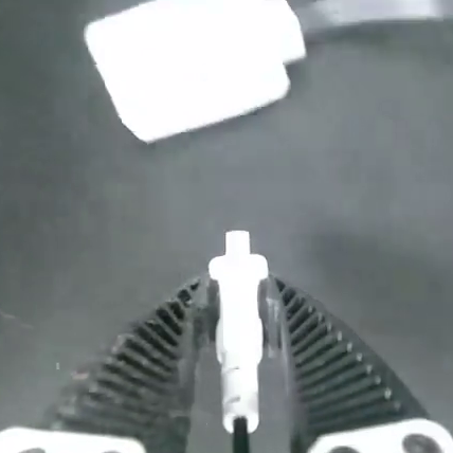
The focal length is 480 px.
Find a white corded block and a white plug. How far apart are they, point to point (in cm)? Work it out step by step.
White corded block: at (189, 71), depth ≈ 14.1 cm
White plug: at (236, 336), depth ≈ 12.1 cm
Difference across the image ≈ 7.5 cm
Depth difference = 14.1 - 12.1 = 2.0 cm
Straight-line distance = √(difference across the image² + depth difference²) = √(7.5² + 2.0²) = 7.8 cm
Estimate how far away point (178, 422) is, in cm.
8.7
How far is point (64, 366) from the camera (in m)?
0.207
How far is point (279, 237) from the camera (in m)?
0.180
